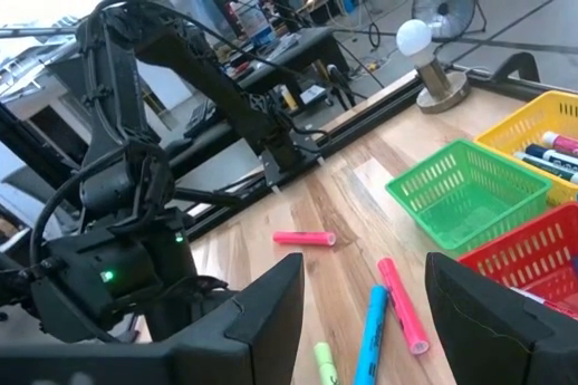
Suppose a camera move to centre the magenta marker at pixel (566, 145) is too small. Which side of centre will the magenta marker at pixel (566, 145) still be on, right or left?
right
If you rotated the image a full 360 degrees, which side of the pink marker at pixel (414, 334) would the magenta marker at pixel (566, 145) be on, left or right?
right
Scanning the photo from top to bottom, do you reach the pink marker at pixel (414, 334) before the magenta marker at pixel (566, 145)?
no
